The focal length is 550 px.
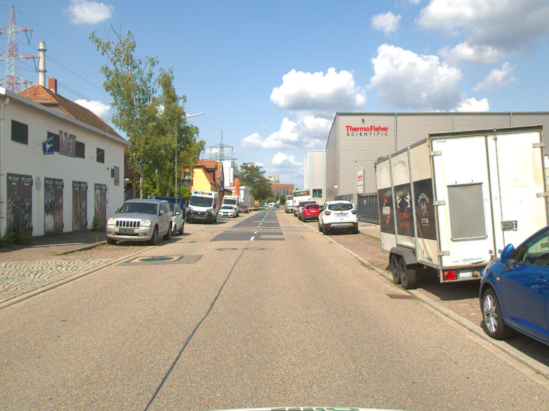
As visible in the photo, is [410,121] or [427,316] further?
[410,121]

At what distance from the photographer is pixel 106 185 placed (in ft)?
92.9

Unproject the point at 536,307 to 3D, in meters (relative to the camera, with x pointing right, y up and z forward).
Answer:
(2.65, -0.98, 5.54)

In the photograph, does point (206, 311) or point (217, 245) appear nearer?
point (206, 311)

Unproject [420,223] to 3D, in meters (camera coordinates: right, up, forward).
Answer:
(2.73, -0.33, 10.33)

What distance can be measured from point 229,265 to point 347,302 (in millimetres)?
5472

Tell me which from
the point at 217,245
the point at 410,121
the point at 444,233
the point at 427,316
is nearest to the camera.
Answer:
the point at 427,316

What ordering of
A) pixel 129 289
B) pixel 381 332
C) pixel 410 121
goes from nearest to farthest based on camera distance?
pixel 381 332, pixel 129 289, pixel 410 121

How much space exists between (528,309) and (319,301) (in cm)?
391

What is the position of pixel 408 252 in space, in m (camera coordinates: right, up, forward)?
(2.57, -0.87, 10.56)

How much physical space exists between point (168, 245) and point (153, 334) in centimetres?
1547

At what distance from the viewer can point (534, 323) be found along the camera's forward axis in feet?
18.6

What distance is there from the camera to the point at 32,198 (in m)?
19.7

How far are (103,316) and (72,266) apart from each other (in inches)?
262

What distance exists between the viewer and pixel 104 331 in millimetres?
7044

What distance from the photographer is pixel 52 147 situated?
66.1 ft

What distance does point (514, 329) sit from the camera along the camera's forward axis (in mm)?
6337

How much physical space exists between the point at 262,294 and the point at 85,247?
11.3 meters

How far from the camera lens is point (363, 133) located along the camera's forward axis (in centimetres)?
5857

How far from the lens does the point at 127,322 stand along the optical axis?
24.9 ft

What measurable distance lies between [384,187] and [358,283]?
2.65m

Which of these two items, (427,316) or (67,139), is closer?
(427,316)

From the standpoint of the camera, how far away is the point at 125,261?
1642cm
